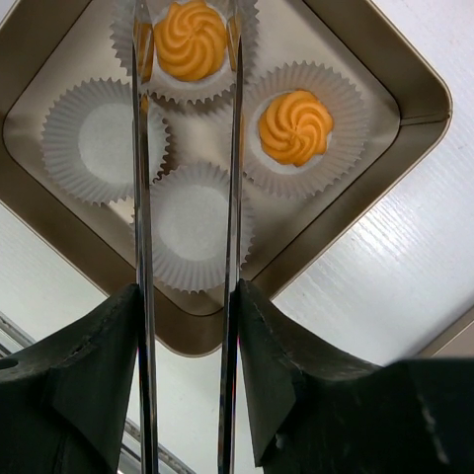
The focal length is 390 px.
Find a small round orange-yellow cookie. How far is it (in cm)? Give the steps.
Pixel: (191, 37)
Edges: (156, 45), (227, 36)
Size in the image = √((227 − 156)² + (45 − 36)²) = 72 px
Real size ≈ 3.9 cm
Distance = focal length × real size ÷ size in the image = 390 × 3.9 ÷ 72 = 21.1 cm
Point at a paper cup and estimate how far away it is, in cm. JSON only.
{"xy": [87, 132], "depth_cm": 23.1}
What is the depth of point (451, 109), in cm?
16.9
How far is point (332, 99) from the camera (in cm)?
21.2
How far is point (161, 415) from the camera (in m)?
0.284
